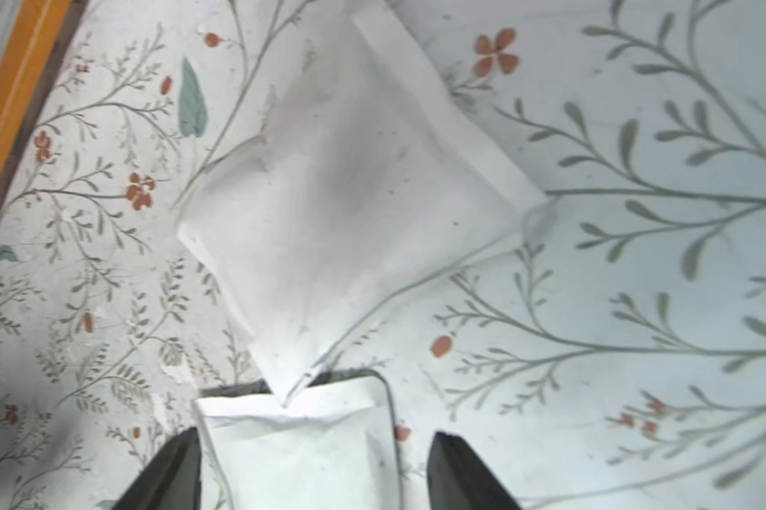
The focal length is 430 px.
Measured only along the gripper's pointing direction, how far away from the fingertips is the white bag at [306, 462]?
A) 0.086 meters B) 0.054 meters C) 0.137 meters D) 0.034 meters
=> B) 0.054 meters
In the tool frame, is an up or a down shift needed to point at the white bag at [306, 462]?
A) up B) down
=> B) down
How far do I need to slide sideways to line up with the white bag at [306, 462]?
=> 0.006 meters left.
